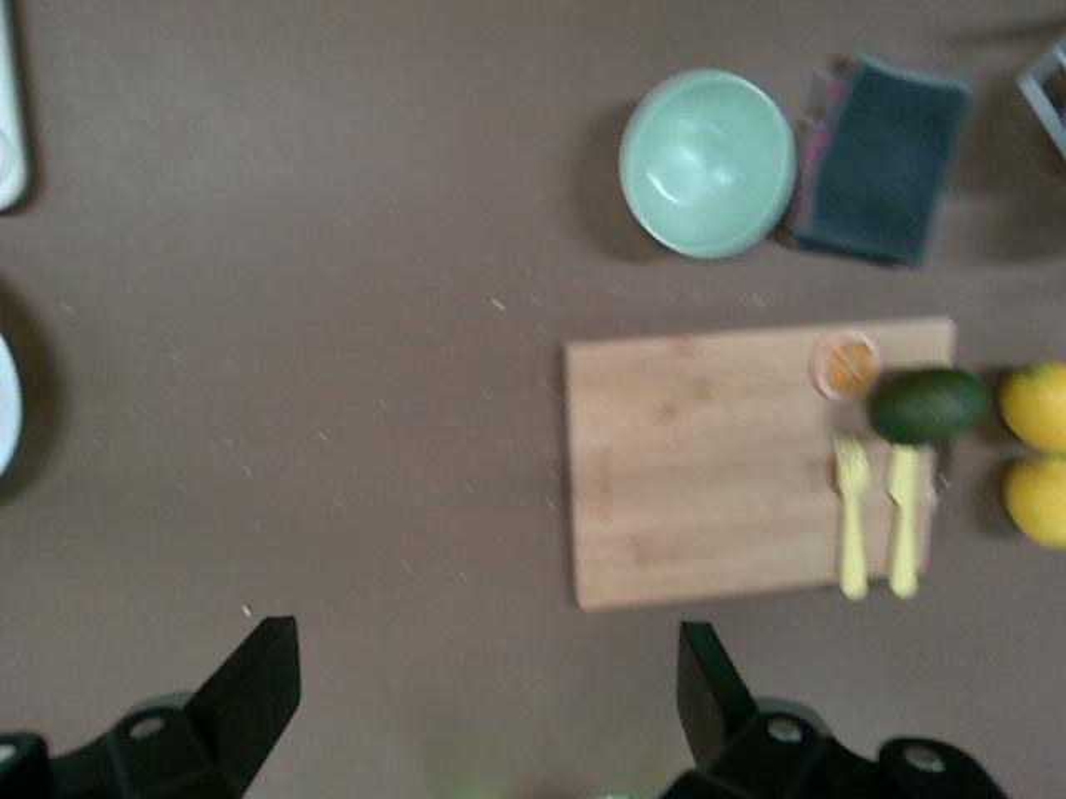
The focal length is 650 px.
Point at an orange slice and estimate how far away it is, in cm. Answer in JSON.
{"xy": [845, 358], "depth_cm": 53.0}
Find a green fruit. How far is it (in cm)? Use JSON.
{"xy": [923, 406], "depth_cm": 49.2}
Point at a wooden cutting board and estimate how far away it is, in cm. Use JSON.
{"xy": [702, 433], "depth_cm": 53.8}
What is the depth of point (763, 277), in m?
0.52
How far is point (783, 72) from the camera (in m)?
0.48
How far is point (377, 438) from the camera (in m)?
0.52
